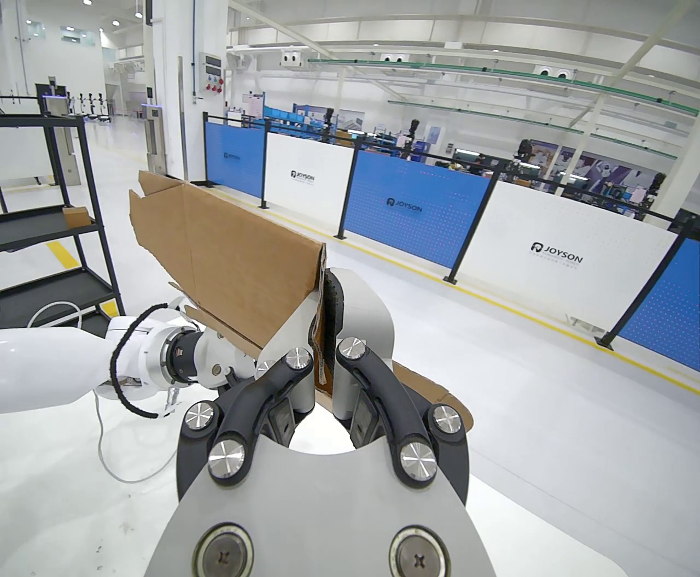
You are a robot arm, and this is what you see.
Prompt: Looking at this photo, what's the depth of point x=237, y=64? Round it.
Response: 184 inches

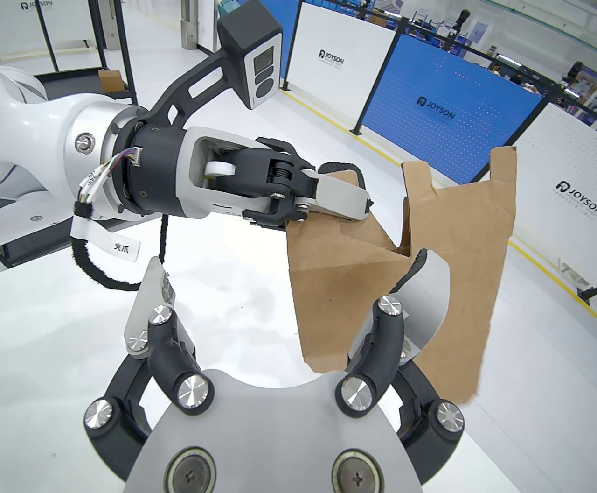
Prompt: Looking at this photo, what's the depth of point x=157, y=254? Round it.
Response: 18 inches

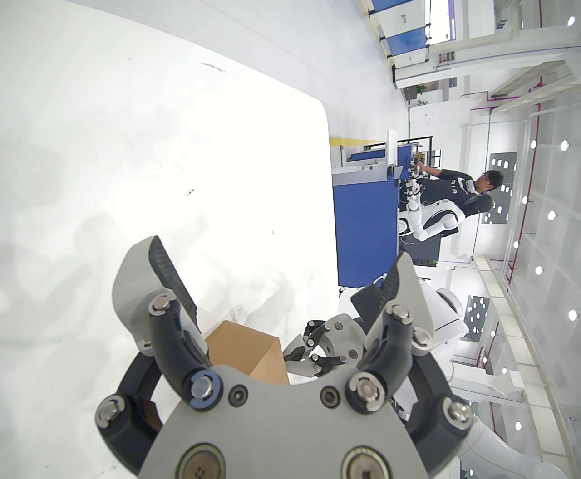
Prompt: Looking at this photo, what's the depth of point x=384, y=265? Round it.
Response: 44 inches

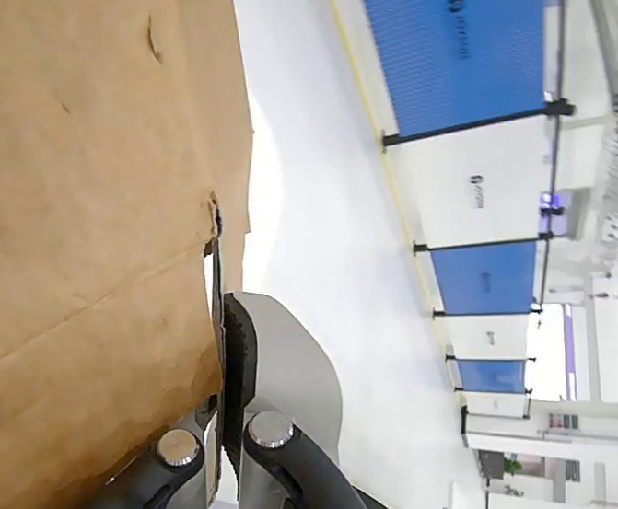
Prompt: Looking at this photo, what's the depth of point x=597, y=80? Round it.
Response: 205 inches

